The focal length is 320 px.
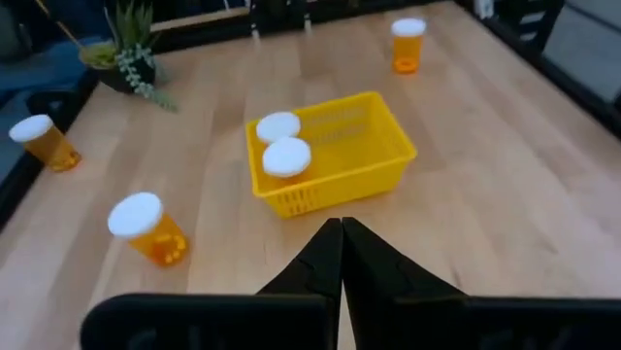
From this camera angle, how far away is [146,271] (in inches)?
12.03

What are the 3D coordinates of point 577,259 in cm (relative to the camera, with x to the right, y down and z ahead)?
(20.7, 6.3, 24.3)

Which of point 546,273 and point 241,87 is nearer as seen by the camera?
point 546,273

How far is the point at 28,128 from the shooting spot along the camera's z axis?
39.3cm

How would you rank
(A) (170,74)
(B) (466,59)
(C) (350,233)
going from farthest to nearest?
(A) (170,74) > (B) (466,59) > (C) (350,233)

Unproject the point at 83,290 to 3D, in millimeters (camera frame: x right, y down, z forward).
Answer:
(-220, 107, 298)

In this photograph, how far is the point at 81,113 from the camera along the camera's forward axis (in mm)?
531

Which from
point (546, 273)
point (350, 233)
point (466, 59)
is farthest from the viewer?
point (466, 59)

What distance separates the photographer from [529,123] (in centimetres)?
37.1

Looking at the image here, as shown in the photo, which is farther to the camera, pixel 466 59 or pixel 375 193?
pixel 466 59

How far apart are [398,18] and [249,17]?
0.981 ft

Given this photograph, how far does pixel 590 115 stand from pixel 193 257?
1.553 feet

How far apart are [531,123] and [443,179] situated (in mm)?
143

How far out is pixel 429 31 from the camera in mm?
559

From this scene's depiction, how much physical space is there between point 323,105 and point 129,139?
304 mm

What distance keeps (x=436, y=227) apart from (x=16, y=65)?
12.312 feet

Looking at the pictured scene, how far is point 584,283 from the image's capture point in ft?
0.76

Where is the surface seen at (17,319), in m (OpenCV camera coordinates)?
(-0.270, 0.129, 0.285)

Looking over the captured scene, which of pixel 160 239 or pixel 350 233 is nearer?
pixel 350 233

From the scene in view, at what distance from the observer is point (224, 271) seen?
28.8 cm

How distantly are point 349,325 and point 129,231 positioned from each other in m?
0.19

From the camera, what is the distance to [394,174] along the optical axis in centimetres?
29.9

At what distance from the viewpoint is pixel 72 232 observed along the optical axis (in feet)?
1.16
